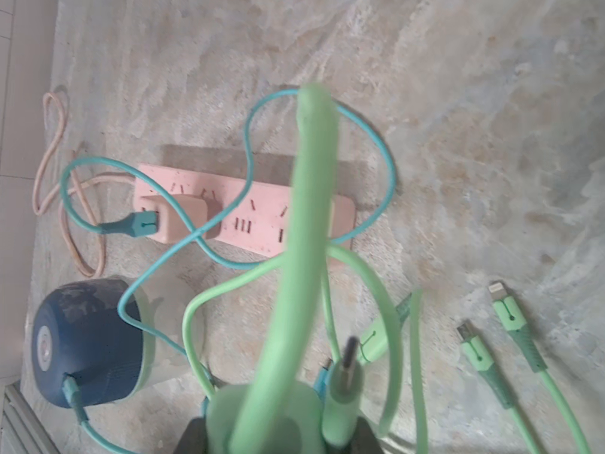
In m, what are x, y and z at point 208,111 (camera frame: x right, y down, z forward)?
(-0.086, -0.098, 0.355)

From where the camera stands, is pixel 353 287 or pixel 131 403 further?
pixel 131 403

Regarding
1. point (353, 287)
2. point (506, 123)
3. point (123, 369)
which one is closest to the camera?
point (506, 123)

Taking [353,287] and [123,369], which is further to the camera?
[123,369]

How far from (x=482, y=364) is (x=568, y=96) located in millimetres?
123

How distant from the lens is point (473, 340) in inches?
8.29

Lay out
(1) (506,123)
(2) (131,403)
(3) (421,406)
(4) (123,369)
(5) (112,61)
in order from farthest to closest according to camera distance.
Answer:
(5) (112,61) > (2) (131,403) > (4) (123,369) > (3) (421,406) > (1) (506,123)

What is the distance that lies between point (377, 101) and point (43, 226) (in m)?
0.587

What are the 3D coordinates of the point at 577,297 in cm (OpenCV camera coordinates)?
(11.8, 2.8, 18.5)

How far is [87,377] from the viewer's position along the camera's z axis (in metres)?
0.270

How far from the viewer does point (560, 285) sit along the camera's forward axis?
189mm

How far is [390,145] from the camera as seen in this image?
0.791 feet

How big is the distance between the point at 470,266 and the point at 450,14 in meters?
0.126

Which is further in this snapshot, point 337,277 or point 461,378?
point 337,277

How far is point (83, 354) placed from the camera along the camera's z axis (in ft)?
0.880

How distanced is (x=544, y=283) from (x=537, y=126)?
0.068m

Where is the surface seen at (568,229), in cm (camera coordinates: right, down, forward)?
(11.7, 0.1, 18.7)

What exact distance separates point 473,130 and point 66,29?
63.0cm

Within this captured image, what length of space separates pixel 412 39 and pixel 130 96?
13.49 inches

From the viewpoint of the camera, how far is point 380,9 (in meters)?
0.246

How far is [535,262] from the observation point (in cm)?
19.5

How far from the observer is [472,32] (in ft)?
0.697

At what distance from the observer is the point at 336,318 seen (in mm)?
264
